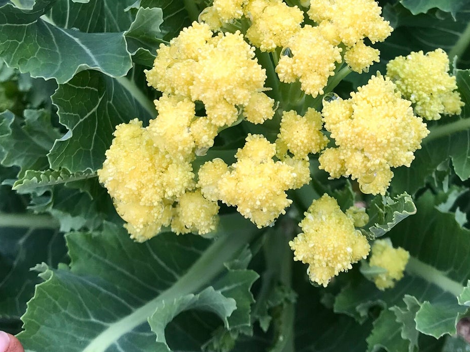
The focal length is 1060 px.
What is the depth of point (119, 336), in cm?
30.8
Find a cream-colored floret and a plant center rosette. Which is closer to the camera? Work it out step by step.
Cream-colored floret: at (212, 74), depth ≈ 28.0 cm
Plant center rosette: at (276, 100), depth ≈ 31.6 cm
Depths: 28.0 < 31.6
Answer: cream-colored floret
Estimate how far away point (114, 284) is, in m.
0.32
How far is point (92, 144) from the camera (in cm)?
30.7
